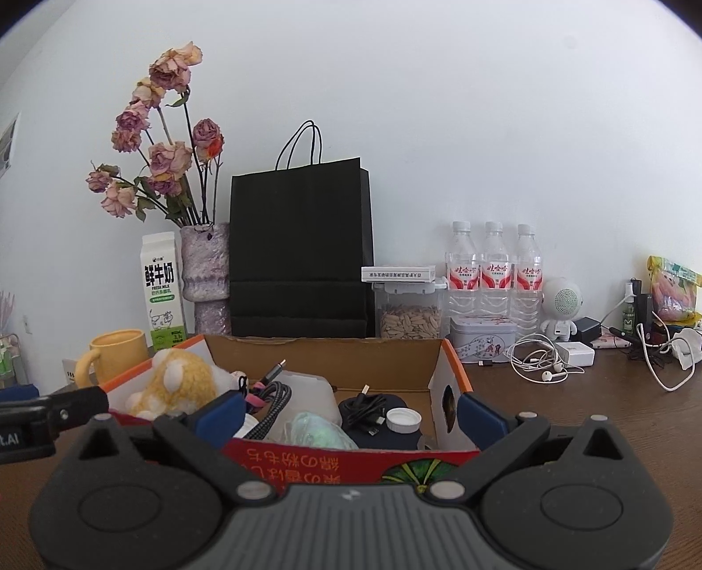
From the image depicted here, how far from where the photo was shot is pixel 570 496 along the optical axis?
42 millimetres

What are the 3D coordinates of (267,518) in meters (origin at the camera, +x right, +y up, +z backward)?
(-0.014, -0.039, -0.044)

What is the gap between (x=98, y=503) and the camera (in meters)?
0.037

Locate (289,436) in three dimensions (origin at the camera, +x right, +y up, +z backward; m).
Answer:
(-0.042, -0.101, -0.202)

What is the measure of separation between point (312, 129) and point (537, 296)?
54.6cm

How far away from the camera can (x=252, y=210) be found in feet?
1.865

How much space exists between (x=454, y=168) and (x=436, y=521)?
0.634 metres

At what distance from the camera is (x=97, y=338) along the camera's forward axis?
40.0 cm

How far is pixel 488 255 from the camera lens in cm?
55.9

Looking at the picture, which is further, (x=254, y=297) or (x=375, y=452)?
(x=254, y=297)

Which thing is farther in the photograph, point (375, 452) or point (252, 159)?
point (252, 159)

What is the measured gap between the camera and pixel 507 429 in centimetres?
8.6

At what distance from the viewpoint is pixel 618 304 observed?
0.495m

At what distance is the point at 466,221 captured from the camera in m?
0.580

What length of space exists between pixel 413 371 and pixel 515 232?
0.367 m

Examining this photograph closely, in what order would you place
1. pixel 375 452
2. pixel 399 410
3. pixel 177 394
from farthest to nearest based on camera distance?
pixel 399 410
pixel 177 394
pixel 375 452

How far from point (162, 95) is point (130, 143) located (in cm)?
12.1
